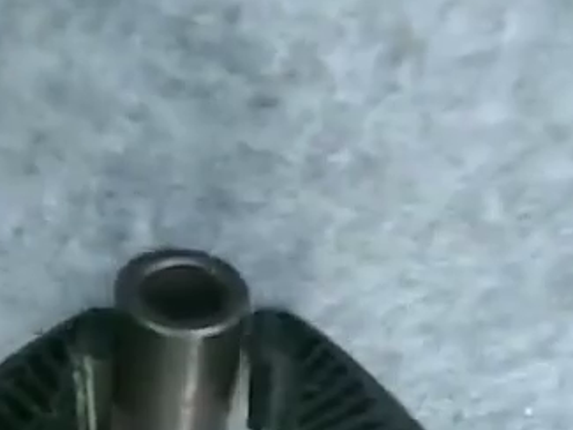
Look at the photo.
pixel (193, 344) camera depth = 104 millimeters
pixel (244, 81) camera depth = 95 millimeters
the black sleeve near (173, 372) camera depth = 106 millimeters
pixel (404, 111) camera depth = 99 millimeters
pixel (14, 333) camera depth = 118 millimeters
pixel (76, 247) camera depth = 109 millimeters
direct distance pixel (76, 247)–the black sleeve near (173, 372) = 22 millimeters
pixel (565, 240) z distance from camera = 111 millimeters
